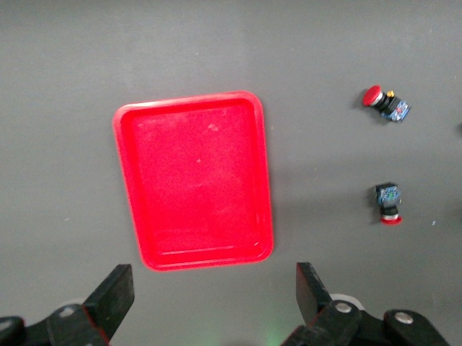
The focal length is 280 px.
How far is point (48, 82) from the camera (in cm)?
50.0
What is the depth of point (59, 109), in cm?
51.2
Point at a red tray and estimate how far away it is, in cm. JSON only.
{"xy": [193, 151], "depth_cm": 53.2}
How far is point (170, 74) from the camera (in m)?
0.500
